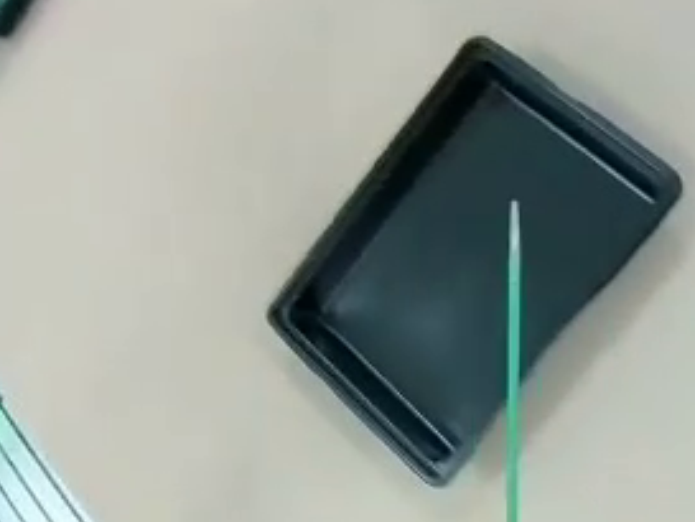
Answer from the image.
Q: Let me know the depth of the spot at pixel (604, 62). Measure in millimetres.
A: 458 millimetres
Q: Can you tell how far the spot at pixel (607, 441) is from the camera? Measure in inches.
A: 16.7 inches
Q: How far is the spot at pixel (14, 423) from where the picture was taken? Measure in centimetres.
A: 83.1 centimetres
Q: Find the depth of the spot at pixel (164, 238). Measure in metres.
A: 0.583 metres
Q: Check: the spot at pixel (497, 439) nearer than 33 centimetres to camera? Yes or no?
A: no
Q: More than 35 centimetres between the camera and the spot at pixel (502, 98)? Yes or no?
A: yes
